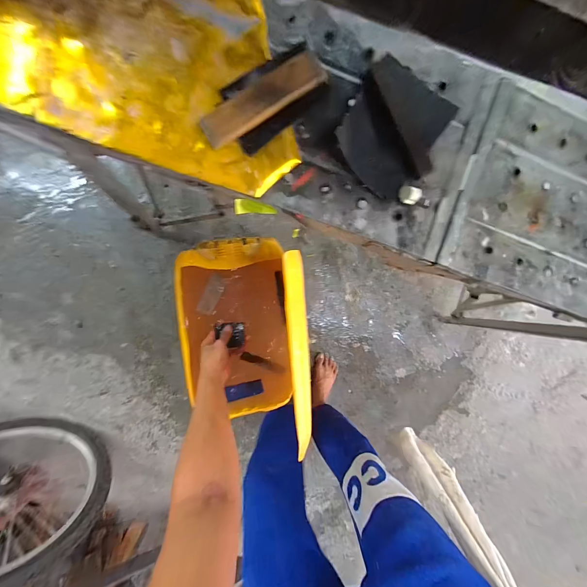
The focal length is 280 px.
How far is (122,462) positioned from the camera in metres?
1.074

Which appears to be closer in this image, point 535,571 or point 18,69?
point 18,69

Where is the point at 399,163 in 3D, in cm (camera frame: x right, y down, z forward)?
(13.3, -16.3, 34.8)

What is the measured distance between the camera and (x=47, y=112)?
1.007ft

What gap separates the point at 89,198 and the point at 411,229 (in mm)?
1084

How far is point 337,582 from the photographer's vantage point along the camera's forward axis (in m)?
0.485

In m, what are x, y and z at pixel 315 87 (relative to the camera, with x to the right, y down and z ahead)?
(0.025, -0.236, 0.318)

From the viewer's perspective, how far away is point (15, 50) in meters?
0.297

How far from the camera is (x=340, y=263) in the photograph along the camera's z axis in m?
1.098

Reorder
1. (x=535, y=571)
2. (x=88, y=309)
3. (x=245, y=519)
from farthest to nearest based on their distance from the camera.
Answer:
1. (x=535, y=571)
2. (x=88, y=309)
3. (x=245, y=519)

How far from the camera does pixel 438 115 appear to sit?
33.7 cm

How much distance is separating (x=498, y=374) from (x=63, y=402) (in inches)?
68.62

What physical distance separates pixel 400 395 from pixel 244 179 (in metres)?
1.141

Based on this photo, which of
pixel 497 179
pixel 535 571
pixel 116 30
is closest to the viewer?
pixel 116 30

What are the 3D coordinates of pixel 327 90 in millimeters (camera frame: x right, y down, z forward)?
(40, -238, 328)

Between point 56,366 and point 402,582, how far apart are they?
1.176 metres

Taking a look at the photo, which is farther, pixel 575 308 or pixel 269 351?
pixel 269 351

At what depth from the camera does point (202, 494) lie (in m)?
0.334

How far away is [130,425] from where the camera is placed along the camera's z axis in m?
1.068

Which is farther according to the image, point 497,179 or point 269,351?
point 269,351

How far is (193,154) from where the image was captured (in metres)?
0.325

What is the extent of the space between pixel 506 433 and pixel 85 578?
1800 mm

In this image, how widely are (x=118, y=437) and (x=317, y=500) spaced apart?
853mm
